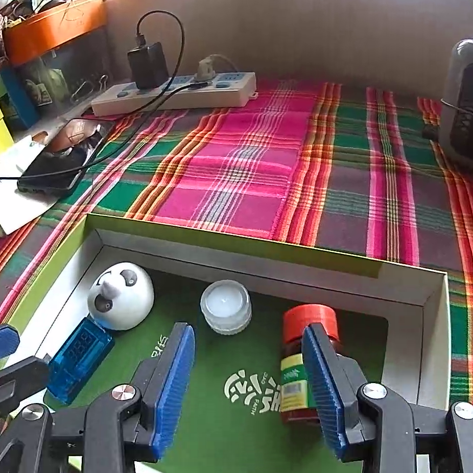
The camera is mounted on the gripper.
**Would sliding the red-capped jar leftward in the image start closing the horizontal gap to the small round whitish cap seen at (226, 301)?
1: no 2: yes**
2

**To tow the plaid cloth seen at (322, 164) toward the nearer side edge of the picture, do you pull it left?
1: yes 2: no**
2

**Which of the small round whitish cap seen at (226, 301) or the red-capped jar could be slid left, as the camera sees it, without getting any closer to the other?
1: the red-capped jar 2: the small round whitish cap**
2

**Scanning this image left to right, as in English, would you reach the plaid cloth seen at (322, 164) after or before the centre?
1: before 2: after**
2

